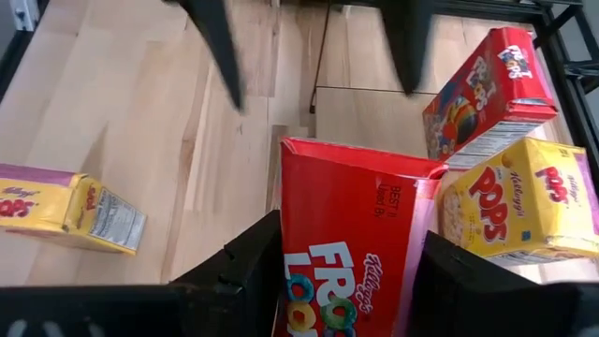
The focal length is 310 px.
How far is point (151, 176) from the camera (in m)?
0.337
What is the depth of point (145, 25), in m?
0.415
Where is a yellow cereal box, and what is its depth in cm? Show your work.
Position in the image: (518, 214)
Edge pixels: (513, 144), (524, 263)
Apparent size = √((524 - 513)² + (263 - 144)²) = 120 px
Real size ≈ 8.4 cm
Distance from the camera = focal length × real size / apparent size = 310 × 8.4 / 120 = 21.7 cm
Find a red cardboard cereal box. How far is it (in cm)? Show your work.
Position in the image: (358, 201)
Edge pixels: (283, 237), (422, 242)
Apparent size = √((422 - 283)² + (242 - 237)²) = 139 px
Real size ≈ 3.3 cm
Distance from the camera = focal length × real size / apparent size = 310 × 3.3 / 139 = 7.4 cm
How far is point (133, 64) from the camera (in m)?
0.390
